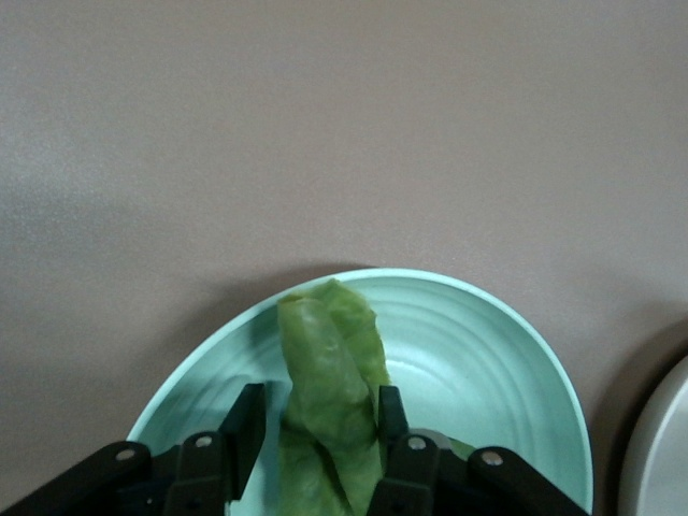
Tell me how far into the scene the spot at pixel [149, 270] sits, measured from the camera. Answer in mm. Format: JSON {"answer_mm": 157}
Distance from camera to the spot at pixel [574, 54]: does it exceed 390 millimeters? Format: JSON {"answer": false}
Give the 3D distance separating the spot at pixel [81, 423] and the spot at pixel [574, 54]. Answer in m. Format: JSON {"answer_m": 0.280}
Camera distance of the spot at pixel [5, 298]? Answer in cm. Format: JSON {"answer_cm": 14.4}
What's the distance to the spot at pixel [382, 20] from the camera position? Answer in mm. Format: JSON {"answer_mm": 184}
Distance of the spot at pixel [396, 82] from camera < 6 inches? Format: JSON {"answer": false}
